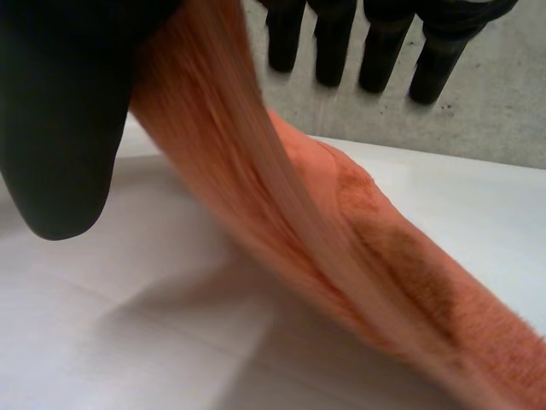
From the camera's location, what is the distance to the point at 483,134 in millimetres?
528

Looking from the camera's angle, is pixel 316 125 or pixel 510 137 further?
pixel 316 125

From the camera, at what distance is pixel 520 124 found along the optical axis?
0.504 meters

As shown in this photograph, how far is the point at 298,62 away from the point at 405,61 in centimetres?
18.5

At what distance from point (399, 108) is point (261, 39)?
0.941ft

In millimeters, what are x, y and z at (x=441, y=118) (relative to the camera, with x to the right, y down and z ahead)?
(281, -137, 546)

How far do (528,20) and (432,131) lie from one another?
18.9 centimetres

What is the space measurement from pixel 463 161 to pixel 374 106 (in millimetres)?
170

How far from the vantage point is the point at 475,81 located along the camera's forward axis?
1.681ft

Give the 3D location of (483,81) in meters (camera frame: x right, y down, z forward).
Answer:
(0.326, -0.184, 0.508)

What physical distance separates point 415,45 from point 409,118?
0.113 meters

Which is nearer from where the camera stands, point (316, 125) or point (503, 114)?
point (503, 114)

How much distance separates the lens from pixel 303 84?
0.625m

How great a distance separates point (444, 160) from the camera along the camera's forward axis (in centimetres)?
51.2

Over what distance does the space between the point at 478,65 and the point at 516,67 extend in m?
0.049

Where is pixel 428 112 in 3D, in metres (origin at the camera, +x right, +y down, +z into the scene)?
(0.261, -0.148, 0.551)

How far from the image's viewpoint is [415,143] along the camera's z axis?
0.573 meters

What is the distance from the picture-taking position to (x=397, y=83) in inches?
21.95

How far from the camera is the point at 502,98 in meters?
0.505

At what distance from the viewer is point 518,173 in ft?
1.523
